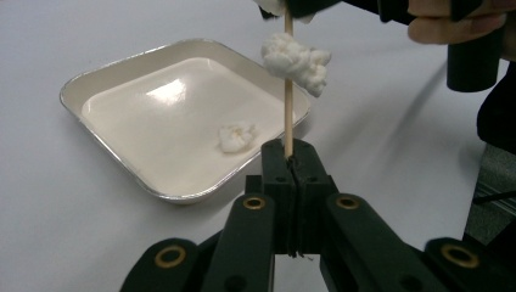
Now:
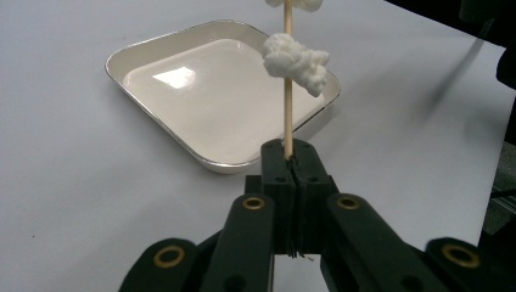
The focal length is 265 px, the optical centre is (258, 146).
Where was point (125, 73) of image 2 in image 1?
[85, 100]
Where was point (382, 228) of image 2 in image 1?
on the gripper
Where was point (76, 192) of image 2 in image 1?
[15, 235]
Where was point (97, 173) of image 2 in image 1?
[43, 211]
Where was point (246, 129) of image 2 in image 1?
[209, 154]
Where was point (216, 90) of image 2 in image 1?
[180, 113]
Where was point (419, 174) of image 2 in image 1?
[393, 193]
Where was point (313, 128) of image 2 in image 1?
hidden
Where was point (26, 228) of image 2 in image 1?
out of view
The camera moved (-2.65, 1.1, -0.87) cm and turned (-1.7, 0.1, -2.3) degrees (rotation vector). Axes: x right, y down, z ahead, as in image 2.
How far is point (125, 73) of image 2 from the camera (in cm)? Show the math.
In image 1: (85, 100)
Lens distortion: small
With the camera's turn undone = (85, 100) rotated by (1.7, -0.1, 2.3) degrees = (85, 85)
Disparity in x = 85 - 125 = -40 px
Pixels from centre = 85 - 258 = -173 px
Depth = (focal length * move right - pixels from centre * move ahead) / disparity = (265 * (-2.65) - (-173) * (-0.87)) / (-40) = (-702.25 - 150.51) / (-40) = -852.76 / (-40) = 21.3 cm
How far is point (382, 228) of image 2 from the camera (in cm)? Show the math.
In image 1: it moves with the camera, so can't triangulate
Estimated depth ~ 6.1 cm
